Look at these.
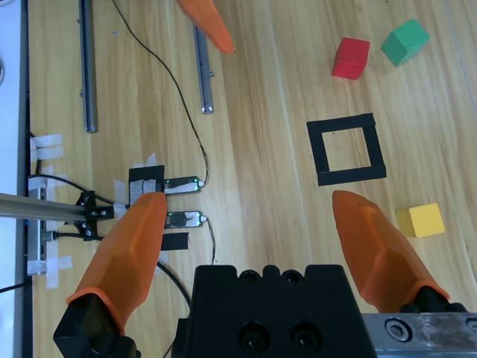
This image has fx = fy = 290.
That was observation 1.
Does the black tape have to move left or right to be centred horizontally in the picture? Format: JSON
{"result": "left"}

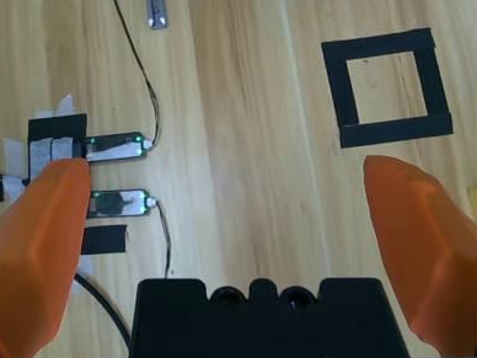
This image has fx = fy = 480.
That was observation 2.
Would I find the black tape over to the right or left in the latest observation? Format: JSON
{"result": "right"}

